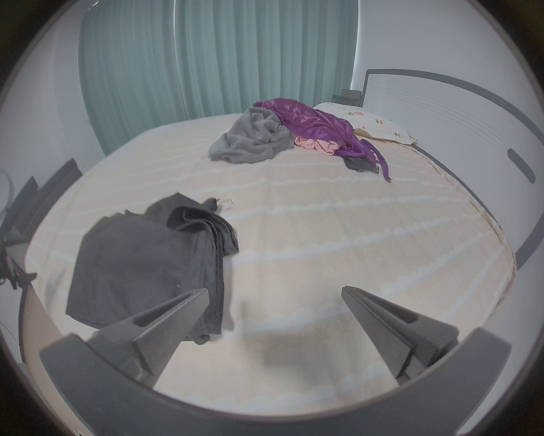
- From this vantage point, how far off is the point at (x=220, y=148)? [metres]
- 0.331m.
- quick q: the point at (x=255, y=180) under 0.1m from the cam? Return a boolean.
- False
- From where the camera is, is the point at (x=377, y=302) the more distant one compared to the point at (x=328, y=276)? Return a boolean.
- False
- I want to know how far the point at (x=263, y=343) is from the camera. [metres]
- 0.112m.
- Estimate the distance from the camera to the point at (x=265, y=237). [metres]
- 0.197m.
